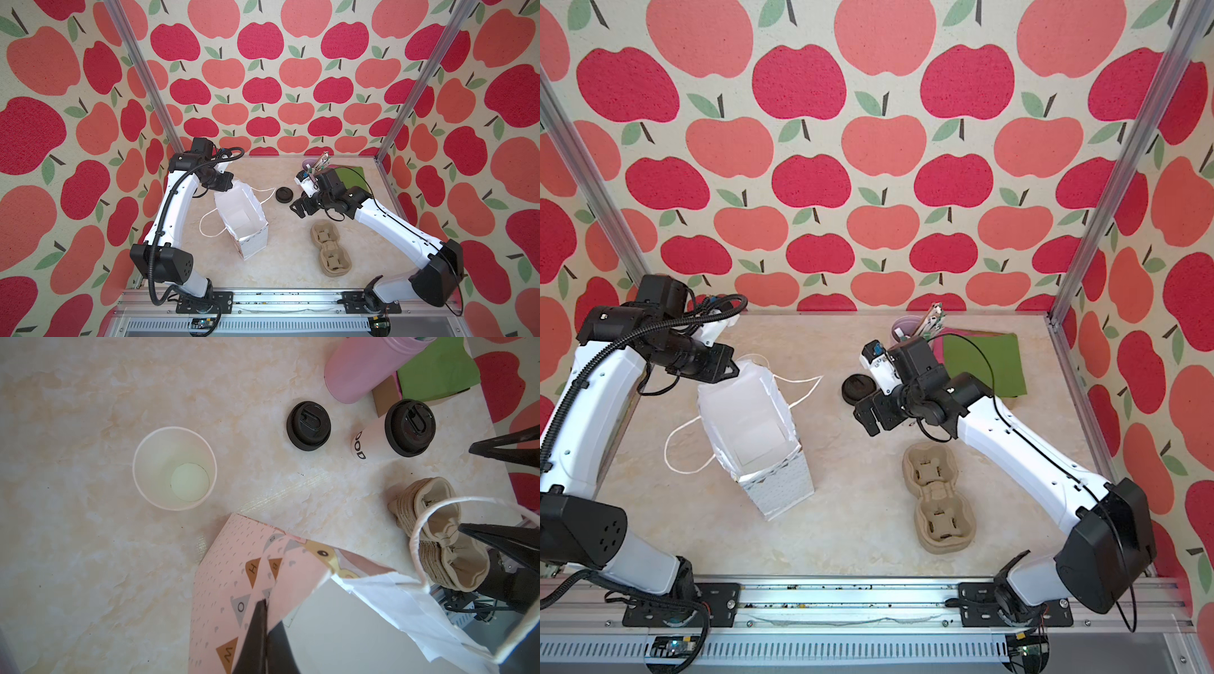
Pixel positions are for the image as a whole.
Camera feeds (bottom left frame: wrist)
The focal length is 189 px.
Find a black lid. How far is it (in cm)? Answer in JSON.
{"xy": [409, 427], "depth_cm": 29.8}
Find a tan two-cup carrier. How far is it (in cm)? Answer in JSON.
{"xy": [467, 564], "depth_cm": 39.3}
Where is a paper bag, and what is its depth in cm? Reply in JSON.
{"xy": [233, 570], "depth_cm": 16.0}
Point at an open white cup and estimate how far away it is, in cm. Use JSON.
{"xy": [175, 468], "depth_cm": 30.7}
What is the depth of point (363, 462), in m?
0.417
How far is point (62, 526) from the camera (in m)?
0.287
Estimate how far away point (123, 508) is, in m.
0.307
